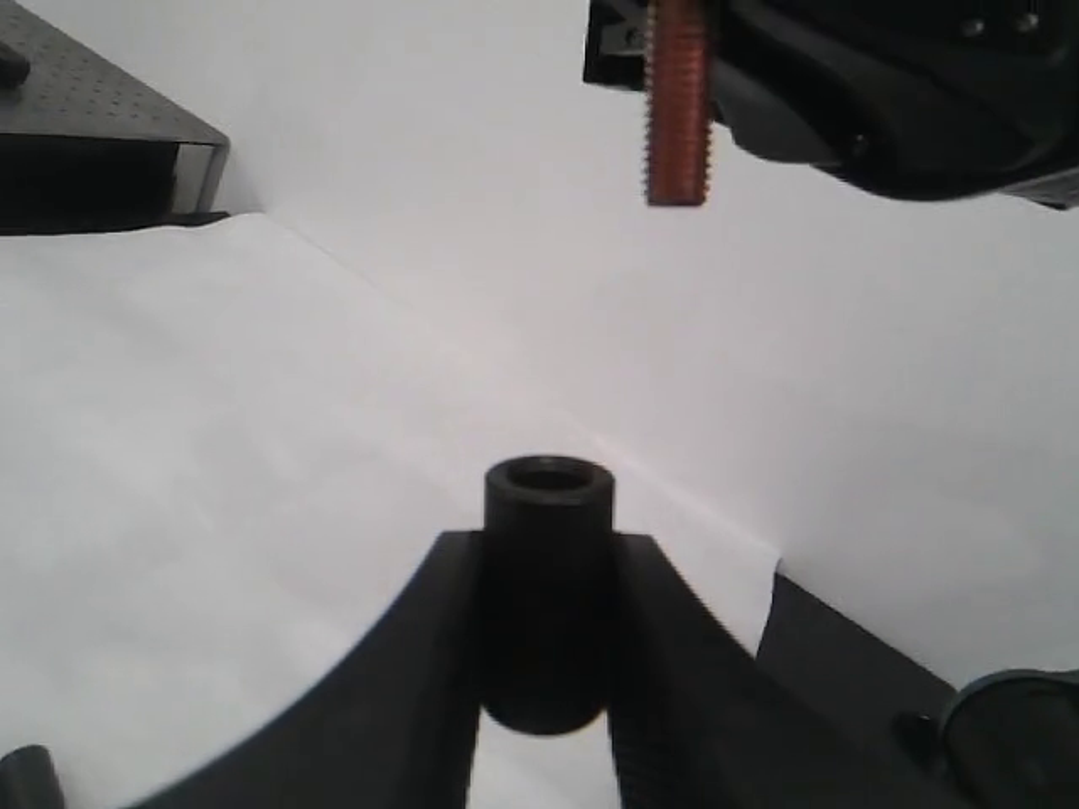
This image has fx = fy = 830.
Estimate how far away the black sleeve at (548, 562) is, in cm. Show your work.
True span ≈ 3.5 cm
Edges: (548, 455), (548, 733)
Apparent span = 733 − 455 = 278 px
Depth = focal length × true span / apparent span = 830 × 3.5 / 278 = 10.4 cm
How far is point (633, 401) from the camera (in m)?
0.718
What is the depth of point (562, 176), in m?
0.687
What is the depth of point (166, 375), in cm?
53.5
